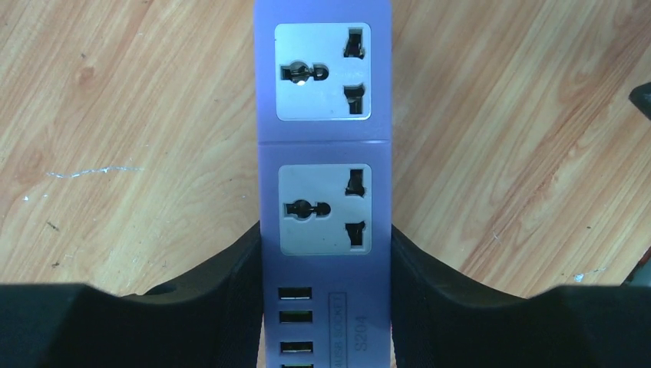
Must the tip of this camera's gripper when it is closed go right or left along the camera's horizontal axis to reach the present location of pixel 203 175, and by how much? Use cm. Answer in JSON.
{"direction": "left", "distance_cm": 5.8}

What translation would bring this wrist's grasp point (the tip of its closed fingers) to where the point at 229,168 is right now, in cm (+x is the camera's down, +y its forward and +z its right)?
(-2.7, 0.1, -4.5)

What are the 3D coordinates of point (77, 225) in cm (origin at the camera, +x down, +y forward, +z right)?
(1.8, 15.3, -11.9)

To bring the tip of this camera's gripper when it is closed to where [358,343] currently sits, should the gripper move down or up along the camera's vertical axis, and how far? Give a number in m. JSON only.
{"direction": "down", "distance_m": 0.039}

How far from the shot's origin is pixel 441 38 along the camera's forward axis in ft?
0.475

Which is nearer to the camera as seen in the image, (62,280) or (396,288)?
(396,288)

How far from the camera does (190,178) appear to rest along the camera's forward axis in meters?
0.151

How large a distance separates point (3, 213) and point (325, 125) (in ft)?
0.519

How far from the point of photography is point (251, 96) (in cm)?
14.8

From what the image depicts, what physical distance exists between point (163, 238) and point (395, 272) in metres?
0.107

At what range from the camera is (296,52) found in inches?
4.52

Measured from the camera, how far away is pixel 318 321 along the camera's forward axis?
0.121 meters

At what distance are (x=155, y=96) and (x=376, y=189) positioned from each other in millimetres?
108

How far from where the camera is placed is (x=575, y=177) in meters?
0.151

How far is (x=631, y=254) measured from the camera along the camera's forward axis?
0.506 feet

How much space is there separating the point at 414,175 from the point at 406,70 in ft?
0.154

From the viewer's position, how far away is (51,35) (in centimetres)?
14.5

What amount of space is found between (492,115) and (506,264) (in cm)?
7.0

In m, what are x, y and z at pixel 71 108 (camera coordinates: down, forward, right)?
(-0.036, 0.148, -0.118)

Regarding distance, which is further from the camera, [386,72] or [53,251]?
[53,251]

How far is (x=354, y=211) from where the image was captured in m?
0.119

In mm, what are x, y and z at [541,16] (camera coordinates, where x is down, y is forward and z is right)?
(-75, 144, 92)

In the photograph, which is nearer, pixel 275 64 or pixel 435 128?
pixel 275 64

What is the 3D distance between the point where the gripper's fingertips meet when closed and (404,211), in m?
0.035

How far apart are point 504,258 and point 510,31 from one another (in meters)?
0.103
